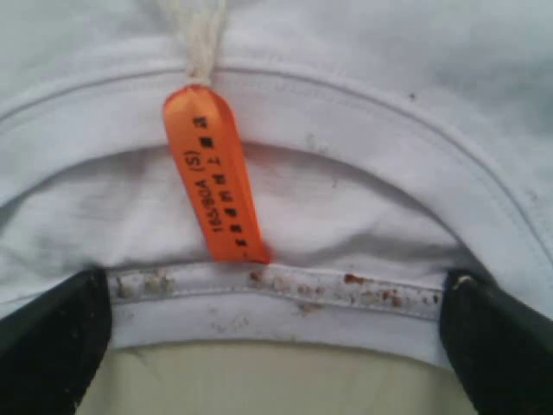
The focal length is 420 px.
* **jaw alignment to the small orange tag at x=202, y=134 (centimetres; count right and up as positive):** (-1.6, +5.2)
* **the small orange tag observed depth (centimetres):** 8.6
